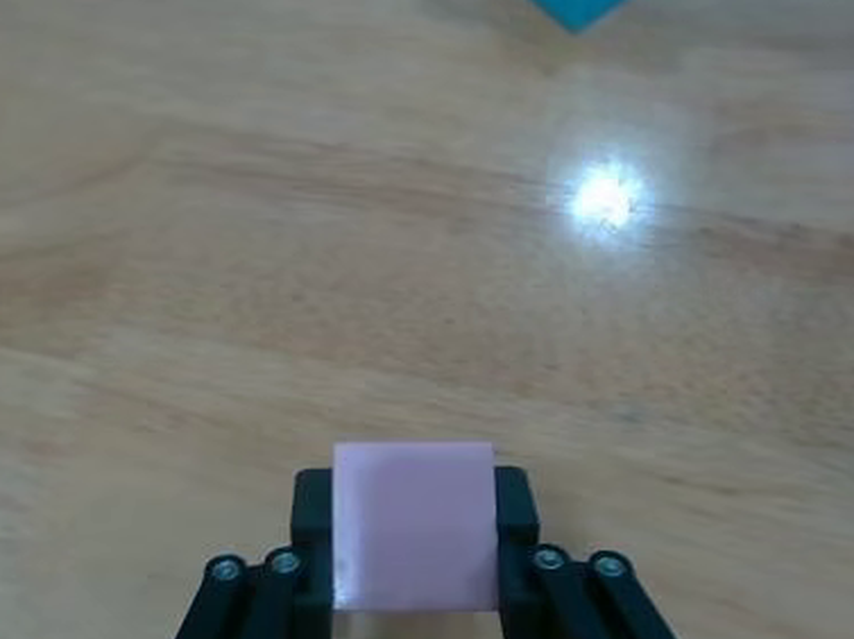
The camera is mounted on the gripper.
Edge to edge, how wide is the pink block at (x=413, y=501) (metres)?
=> My estimate is 0.029 m.
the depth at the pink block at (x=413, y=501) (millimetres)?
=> The pink block at (x=413, y=501) sits about 162 mm away.
